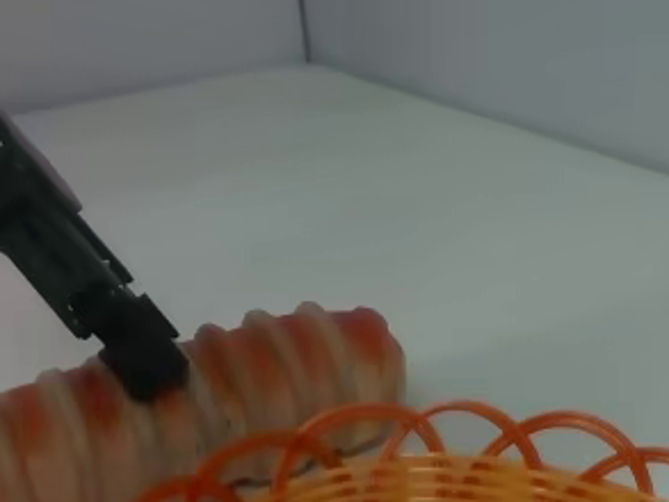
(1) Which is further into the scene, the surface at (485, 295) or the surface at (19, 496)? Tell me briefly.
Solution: The surface at (485, 295), it's more distant.
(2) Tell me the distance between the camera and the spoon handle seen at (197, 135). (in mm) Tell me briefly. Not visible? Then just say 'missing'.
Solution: missing
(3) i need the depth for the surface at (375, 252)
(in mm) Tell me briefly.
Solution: About 611mm from the camera.
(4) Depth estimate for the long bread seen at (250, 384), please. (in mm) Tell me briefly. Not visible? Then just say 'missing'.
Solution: 416mm.
